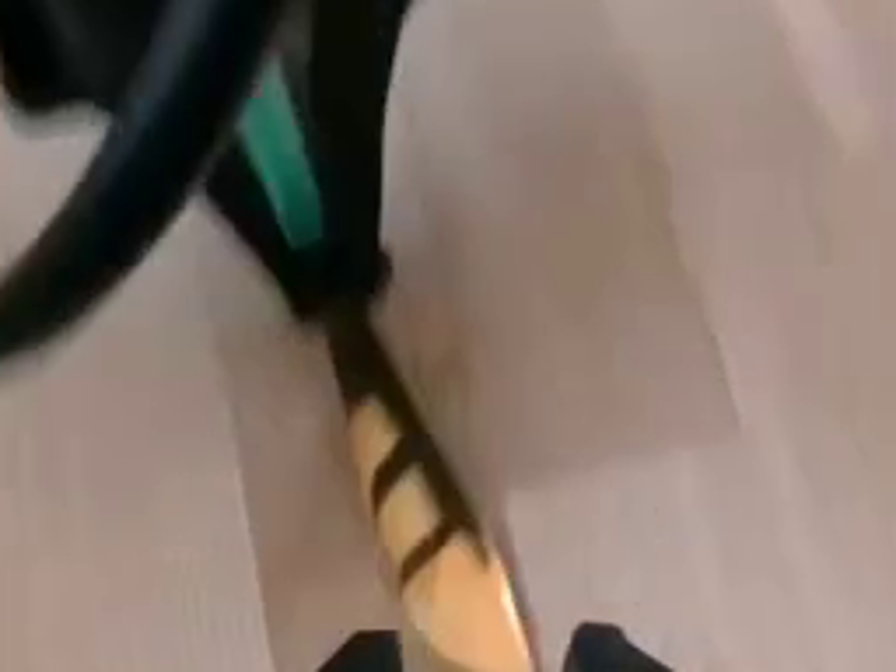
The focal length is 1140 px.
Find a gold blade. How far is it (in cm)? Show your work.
Pixel: (449, 568)
Edges: (409, 617), (508, 584)
Apparent size = sqrt((508 - 409)^2 + (617 - 584)^2) = 104 px
Physical size ≈ 1.9 cm
Distance = focal length * physical size / apparent size = 1140 * 1.9 / 104 = 20.8 cm
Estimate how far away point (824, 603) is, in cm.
19.8
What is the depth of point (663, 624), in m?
0.201
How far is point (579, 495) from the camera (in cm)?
21.1
